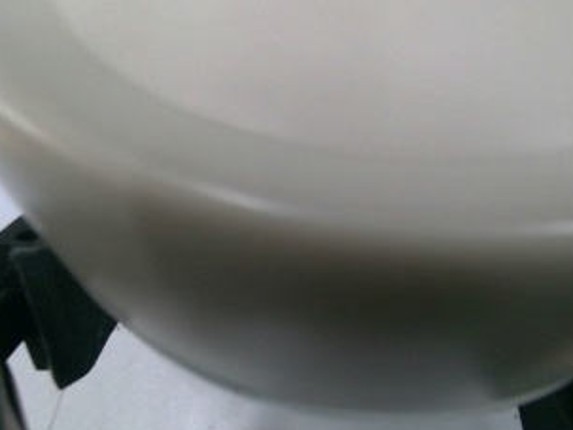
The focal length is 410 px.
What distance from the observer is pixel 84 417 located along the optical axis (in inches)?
6.74

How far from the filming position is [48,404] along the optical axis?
173 mm

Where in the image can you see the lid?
[360,175]

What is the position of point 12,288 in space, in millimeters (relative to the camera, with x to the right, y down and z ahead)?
(-48, 13, 74)

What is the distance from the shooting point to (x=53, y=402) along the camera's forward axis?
173 millimetres

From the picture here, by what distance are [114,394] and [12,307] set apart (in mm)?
122

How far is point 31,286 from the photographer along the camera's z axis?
7.1 centimetres

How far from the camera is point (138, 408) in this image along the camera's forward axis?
175 mm

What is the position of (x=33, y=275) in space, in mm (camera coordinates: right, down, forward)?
(-43, 10, 71)

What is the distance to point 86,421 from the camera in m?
0.170

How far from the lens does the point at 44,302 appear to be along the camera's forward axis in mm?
73

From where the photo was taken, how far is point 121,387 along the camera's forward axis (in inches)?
7.02
